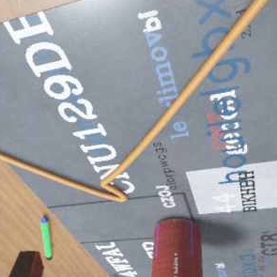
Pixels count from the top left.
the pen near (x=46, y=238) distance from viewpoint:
0.398 metres
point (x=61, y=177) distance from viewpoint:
0.312 metres
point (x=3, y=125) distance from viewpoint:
0.273 metres
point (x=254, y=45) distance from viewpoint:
0.203 metres
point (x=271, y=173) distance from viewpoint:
0.285 metres
